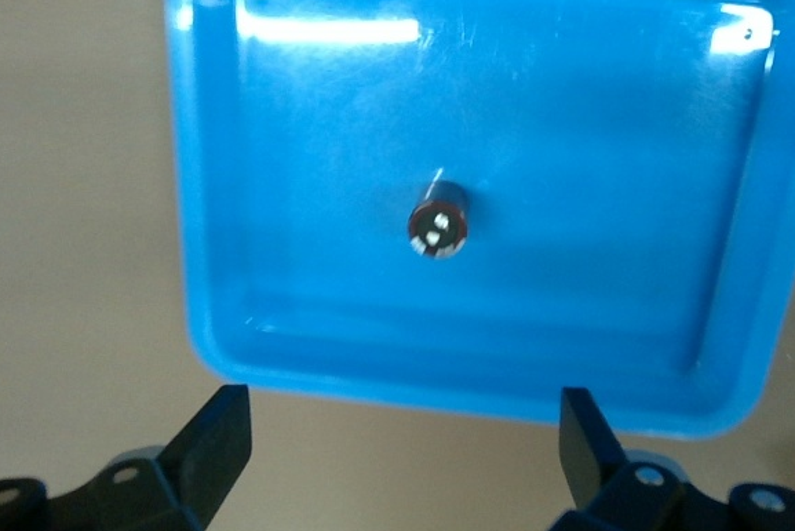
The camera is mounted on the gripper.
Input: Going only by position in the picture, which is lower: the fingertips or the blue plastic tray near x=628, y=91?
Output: The fingertips
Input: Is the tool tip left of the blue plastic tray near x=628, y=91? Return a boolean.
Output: True
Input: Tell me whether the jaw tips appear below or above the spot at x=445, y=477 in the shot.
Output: Above
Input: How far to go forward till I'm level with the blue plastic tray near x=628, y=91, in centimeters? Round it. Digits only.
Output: 13
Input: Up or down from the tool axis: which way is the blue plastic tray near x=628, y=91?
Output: up
